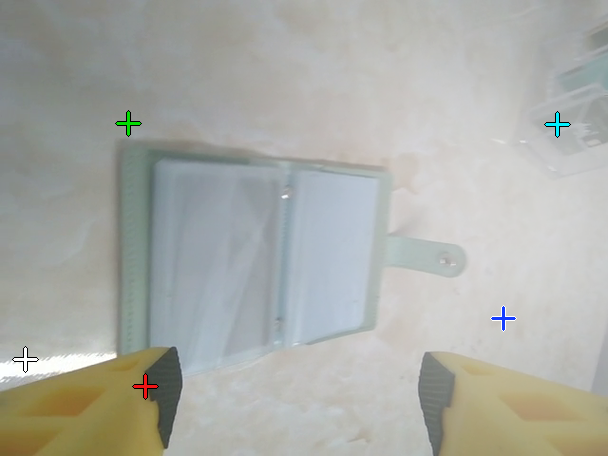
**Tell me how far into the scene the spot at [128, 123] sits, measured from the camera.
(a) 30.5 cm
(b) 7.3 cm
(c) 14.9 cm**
(c) 14.9 cm

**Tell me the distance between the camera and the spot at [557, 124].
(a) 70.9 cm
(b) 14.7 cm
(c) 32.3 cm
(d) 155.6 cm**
(c) 32.3 cm

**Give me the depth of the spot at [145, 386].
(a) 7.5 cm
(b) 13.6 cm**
(a) 7.5 cm

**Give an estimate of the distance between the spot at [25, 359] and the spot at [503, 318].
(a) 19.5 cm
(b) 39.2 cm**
(b) 39.2 cm

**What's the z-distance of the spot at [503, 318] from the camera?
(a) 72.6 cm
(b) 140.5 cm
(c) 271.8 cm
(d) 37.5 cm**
(d) 37.5 cm

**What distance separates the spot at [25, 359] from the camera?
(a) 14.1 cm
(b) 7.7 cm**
(a) 14.1 cm

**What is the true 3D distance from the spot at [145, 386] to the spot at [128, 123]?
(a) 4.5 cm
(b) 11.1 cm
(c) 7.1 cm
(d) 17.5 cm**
(b) 11.1 cm

